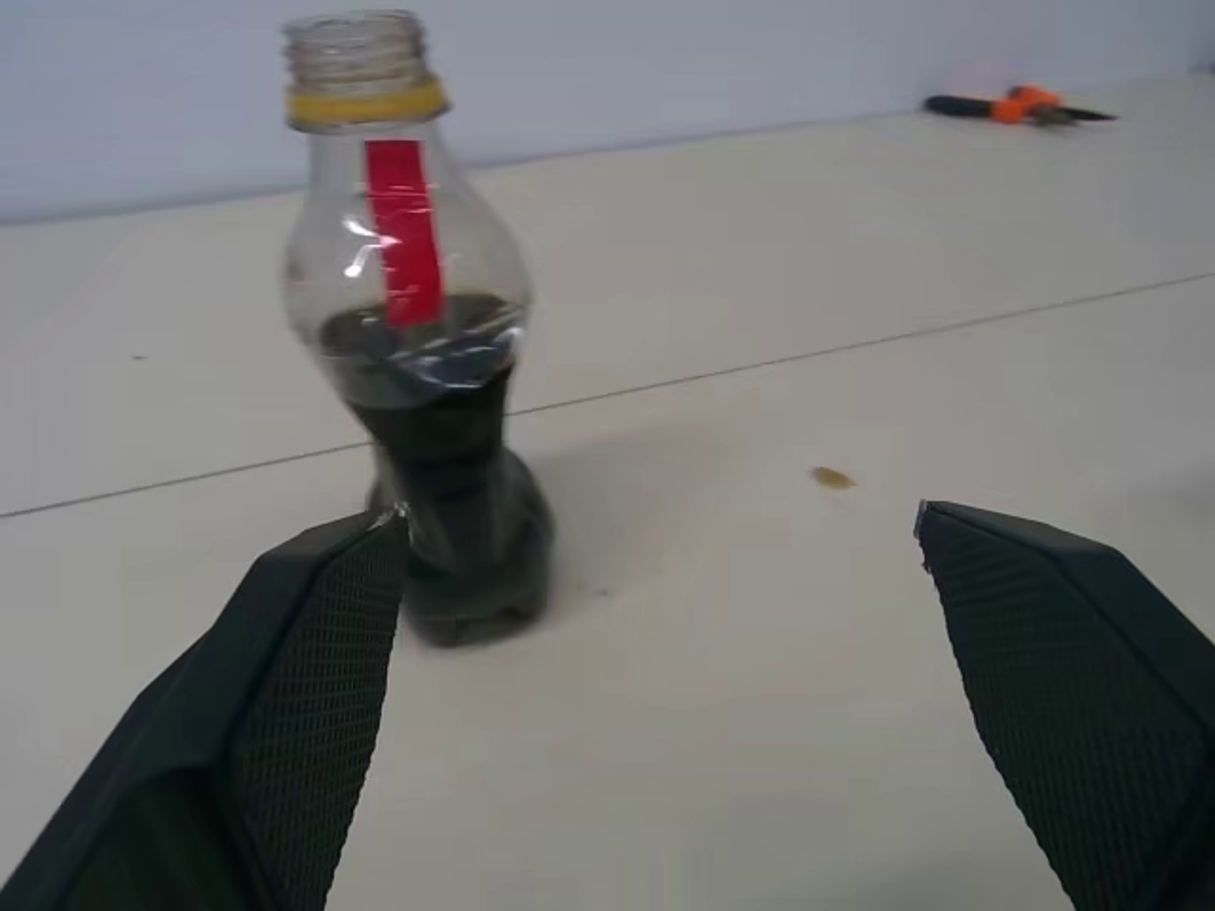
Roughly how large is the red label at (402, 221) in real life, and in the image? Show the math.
Actual size ≈ 3.6 cm
Endpoints: (389, 142), (419, 323)
Size in the image = sqrt((419 - 389)^2 + (323 - 142)^2) = 183 px
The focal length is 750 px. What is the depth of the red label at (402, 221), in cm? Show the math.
Depth = focal length * actual size / size in the image = 750 * 3.6 / 183 = 14.8 cm
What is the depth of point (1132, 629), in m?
0.066
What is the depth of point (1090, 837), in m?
0.069
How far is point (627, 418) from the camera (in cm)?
31.8
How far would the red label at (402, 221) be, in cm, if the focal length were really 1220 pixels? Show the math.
Depth = focal length * actual size / size in the image = 1220 * 3.6 / 183 = 24.0 cm
